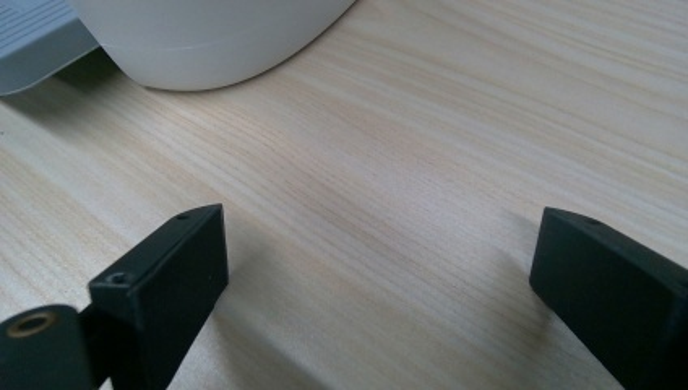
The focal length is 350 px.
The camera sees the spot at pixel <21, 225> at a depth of 10.9 centimeters.
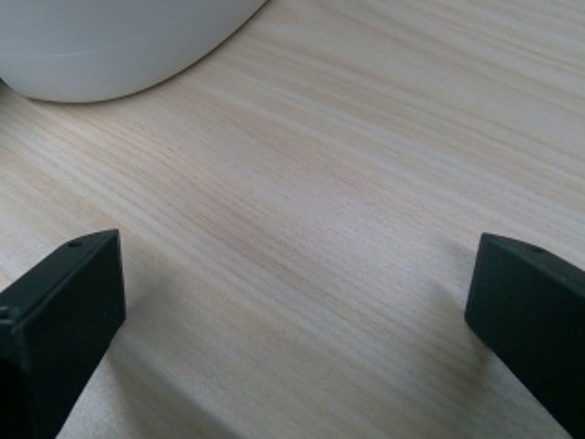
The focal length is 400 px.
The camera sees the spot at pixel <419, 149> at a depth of 12.9 centimeters.
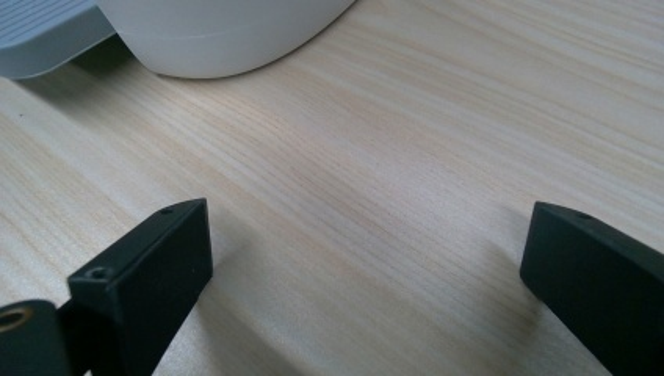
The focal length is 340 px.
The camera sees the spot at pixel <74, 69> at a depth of 13.6 centimeters.
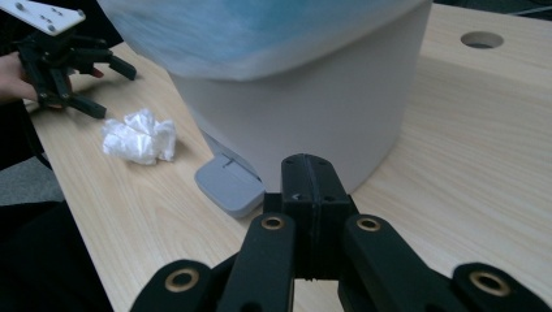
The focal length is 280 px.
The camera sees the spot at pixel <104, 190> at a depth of 30.4 centimeters.
